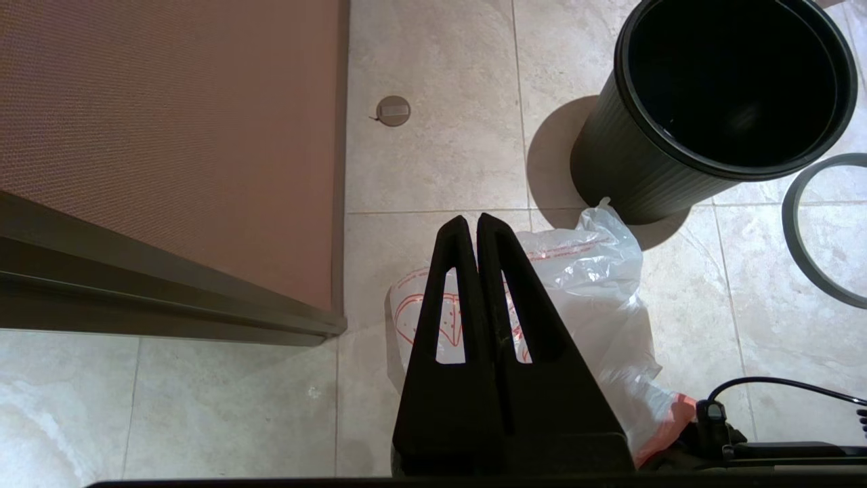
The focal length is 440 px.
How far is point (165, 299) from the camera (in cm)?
24.7
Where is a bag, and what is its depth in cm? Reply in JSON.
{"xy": [585, 259], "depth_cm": 57.5}
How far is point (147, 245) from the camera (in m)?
0.22
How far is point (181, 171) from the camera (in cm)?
25.7
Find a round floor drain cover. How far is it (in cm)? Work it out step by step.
Location: (393, 109)
Edge pixels: (376, 111), (410, 111)
Apparent span = 410 - 376 = 34 px
Actual span ≈ 5.6 cm
Distance from the camera = focal length · actual span / apparent span = 440 · 5.6 / 34 = 72.5 cm
